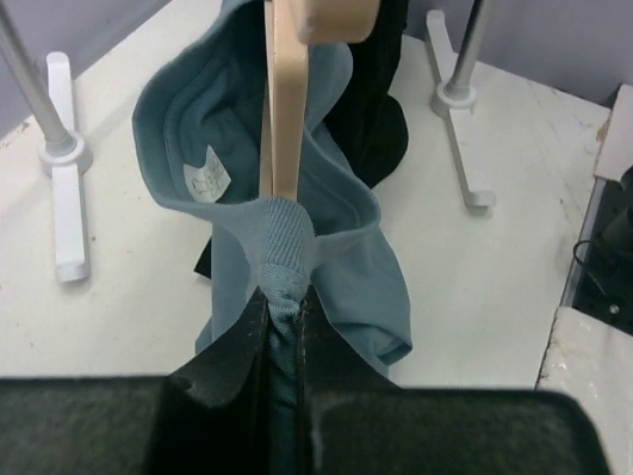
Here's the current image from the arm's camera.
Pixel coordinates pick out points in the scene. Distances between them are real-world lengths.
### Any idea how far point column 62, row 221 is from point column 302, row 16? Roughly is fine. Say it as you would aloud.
fifty-three centimetres

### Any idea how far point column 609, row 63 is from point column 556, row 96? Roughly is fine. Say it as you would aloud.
nine centimetres

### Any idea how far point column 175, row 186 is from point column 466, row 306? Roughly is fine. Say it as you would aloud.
thirty-eight centimetres

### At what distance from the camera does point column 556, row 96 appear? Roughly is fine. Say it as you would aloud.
sixty-eight centimetres

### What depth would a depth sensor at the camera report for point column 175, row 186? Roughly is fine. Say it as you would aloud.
twenty-one centimetres

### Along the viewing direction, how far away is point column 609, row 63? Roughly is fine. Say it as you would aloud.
sixty-seven centimetres

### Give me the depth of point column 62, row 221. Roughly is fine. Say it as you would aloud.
fifty-one centimetres

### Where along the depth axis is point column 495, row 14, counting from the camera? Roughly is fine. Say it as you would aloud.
seventy centimetres

